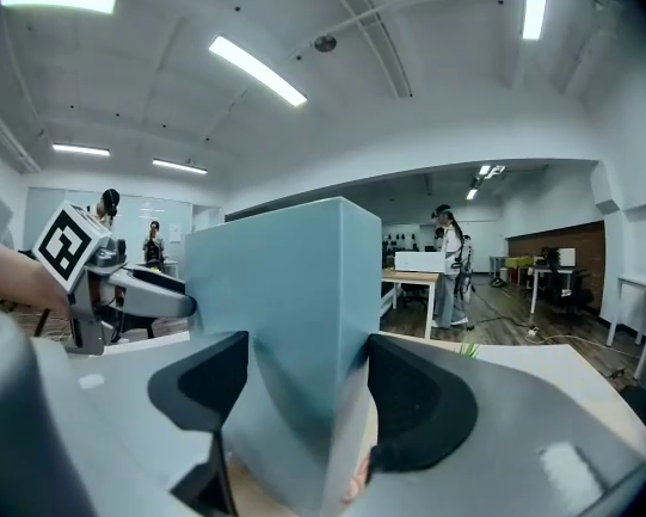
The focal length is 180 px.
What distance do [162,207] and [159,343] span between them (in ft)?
16.421

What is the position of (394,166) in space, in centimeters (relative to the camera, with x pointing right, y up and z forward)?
(104.0, 129.4, 232.8)

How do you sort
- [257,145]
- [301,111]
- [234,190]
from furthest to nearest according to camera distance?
1. [234,190]
2. [257,145]
3. [301,111]

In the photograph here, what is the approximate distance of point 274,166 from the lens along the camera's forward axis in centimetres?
368.9

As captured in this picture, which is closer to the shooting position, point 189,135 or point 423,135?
point 423,135

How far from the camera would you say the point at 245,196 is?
438.7 cm

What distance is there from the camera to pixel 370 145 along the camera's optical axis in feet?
8.130

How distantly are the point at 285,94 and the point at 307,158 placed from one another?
1595 mm

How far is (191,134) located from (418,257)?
5.056 m

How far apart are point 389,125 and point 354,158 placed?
2.458 ft

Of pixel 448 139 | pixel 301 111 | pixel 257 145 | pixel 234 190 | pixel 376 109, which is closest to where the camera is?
pixel 448 139

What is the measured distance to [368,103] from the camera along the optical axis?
7.771 ft

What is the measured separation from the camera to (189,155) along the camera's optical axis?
3.641 metres

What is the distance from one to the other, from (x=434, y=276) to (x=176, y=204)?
572.2 cm

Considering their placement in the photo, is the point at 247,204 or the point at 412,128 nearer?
the point at 412,128

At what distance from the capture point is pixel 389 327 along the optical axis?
2275mm

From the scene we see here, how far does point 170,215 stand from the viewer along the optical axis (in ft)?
12.239

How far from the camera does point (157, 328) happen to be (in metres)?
1.707

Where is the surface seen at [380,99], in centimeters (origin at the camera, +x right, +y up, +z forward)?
(97.2, 251.8, 225.9)

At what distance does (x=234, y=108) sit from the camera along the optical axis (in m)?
2.485

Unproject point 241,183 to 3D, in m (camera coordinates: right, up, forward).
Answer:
(-2.234, 2.084, 4.464)

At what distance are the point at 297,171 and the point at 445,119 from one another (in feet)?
8.701

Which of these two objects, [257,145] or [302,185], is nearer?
[302,185]
